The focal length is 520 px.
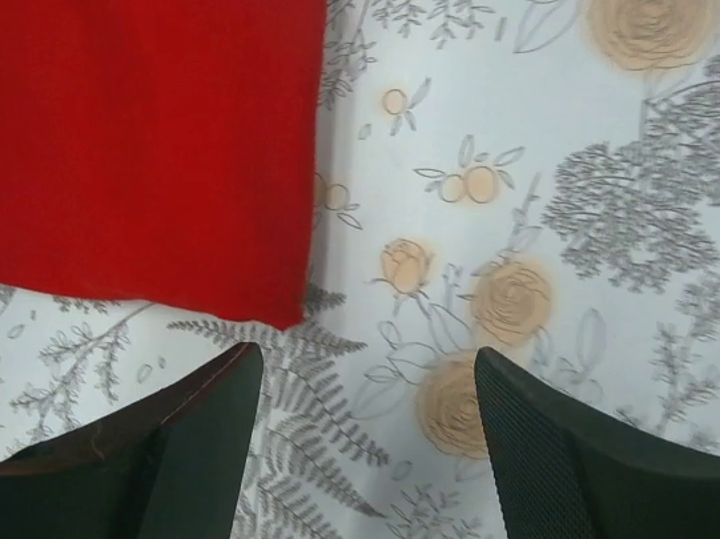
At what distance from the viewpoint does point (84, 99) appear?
19.6 cm

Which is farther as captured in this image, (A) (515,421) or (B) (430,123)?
(B) (430,123)

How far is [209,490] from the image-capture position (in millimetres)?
104

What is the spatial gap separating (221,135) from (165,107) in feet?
0.08

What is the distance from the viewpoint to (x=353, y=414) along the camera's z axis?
0.20 meters

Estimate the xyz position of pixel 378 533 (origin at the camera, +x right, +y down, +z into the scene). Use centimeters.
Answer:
(0.7, 10.2, 19.6)

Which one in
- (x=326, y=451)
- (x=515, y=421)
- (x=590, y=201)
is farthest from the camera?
(x=326, y=451)

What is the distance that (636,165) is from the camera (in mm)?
173

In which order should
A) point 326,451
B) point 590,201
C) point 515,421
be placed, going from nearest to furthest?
point 515,421 < point 590,201 < point 326,451

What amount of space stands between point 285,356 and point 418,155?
0.291ft

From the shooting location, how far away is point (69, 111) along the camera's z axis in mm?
198

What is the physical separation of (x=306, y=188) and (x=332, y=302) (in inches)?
1.67

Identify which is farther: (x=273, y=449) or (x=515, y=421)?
(x=273, y=449)

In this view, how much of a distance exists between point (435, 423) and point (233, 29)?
155 millimetres

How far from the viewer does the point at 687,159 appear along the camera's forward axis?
0.17 metres

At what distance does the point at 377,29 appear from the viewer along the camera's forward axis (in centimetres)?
18.5

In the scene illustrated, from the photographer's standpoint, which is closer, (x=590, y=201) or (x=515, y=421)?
(x=515, y=421)

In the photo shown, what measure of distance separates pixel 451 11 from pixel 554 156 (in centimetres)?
6.1

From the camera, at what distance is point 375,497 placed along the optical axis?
0.641 ft

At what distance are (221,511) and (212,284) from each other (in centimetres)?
9.7

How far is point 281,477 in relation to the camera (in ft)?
0.66

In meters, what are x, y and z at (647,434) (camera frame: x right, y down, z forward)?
(0.046, 0.027, 0.081)

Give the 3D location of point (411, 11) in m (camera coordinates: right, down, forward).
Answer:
(0.018, -0.089, 0.183)
